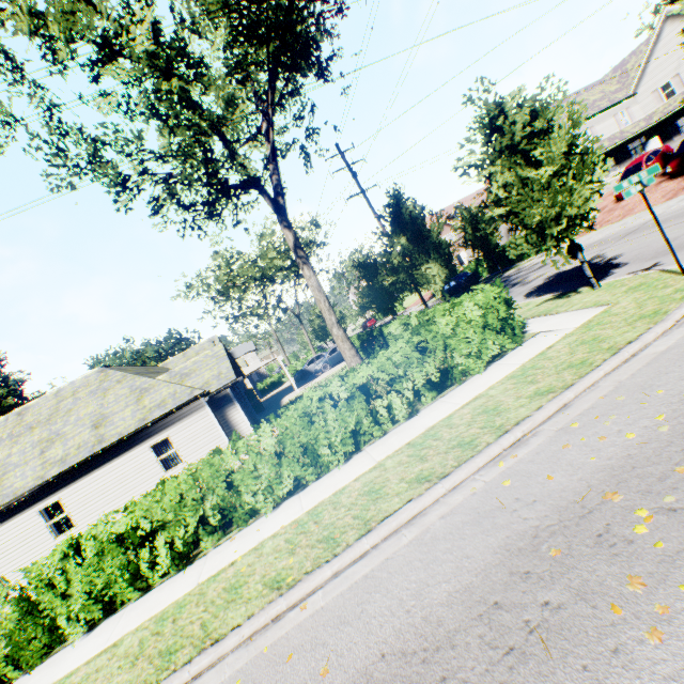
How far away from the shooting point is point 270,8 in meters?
9.52

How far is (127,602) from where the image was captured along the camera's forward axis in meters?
7.15

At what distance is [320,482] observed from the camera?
25.2 ft

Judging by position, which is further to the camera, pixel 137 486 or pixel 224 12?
pixel 137 486

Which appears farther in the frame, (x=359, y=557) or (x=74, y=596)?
(x=74, y=596)

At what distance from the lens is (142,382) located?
703 inches

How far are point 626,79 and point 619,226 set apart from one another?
29.8 m

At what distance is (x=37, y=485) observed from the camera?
14.6 metres

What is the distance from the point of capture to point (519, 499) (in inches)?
164

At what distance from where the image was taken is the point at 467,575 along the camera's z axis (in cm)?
357

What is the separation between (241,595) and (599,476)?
5196 mm

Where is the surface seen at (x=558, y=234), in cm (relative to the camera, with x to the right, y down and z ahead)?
(603, -299, 953)

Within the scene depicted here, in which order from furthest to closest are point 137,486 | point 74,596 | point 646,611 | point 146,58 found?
point 137,486 → point 146,58 → point 74,596 → point 646,611

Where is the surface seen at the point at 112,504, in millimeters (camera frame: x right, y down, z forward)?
(-10233, 7275, 15266)

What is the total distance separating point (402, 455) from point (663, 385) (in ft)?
13.6

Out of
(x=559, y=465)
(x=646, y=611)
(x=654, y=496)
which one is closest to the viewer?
(x=646, y=611)

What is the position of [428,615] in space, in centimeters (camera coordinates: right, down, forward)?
(85, 271, 339)

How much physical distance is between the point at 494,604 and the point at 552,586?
0.53 meters

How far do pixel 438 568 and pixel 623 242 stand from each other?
1693cm

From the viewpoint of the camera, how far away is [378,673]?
3.11 m

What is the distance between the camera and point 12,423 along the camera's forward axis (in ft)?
60.0

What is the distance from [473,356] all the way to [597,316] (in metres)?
2.89

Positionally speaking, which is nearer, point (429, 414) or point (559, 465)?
point (559, 465)
